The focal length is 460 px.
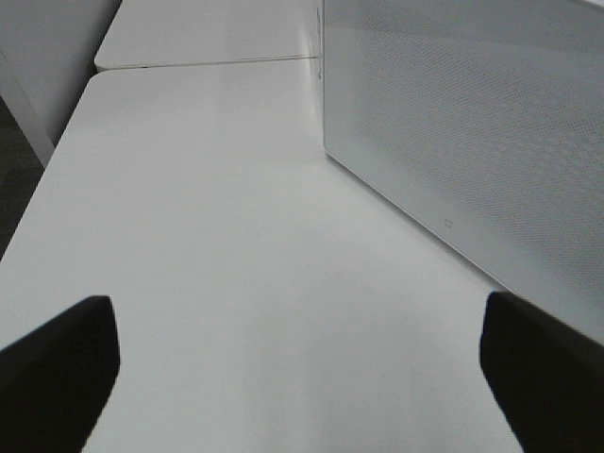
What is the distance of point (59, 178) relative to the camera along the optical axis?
52.8cm

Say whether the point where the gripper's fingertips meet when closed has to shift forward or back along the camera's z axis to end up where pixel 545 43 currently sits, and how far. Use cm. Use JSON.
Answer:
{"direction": "forward", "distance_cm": 14.0}

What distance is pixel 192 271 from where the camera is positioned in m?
0.430

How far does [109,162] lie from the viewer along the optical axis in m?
0.540

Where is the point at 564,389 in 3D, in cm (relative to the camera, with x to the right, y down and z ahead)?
(5.0, 3.5, 8.9)

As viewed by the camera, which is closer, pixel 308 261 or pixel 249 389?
pixel 249 389

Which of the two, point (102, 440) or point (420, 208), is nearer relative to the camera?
point (102, 440)

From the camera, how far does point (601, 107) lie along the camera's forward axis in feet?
0.829

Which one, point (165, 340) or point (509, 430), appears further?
point (165, 340)

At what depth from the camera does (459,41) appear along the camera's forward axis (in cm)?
30.4

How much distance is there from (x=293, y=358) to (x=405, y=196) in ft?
0.589

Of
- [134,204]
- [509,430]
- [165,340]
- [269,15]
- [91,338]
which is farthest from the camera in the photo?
[269,15]

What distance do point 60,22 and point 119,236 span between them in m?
0.352

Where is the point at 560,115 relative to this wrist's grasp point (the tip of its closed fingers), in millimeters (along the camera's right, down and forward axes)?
(152, -84, 153)

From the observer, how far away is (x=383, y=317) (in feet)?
1.262

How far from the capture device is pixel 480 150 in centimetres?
33.5

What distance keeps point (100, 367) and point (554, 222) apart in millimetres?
301

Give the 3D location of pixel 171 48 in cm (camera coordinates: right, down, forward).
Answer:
(-19.3, -23.5, 70.1)

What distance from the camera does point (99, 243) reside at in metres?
0.460

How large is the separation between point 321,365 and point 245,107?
1.149 feet

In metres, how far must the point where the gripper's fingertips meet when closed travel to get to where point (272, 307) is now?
0.284

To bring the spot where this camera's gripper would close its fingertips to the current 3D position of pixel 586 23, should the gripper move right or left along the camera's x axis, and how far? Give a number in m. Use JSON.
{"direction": "right", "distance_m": 0.145}

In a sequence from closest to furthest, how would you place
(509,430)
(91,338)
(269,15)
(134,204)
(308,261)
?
1. (91,338)
2. (509,430)
3. (308,261)
4. (134,204)
5. (269,15)

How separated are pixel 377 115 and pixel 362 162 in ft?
0.221

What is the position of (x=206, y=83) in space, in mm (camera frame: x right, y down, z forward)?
(-127, -166, 633)

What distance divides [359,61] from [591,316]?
26.1 centimetres

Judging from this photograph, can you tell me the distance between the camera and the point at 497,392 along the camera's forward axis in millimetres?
114
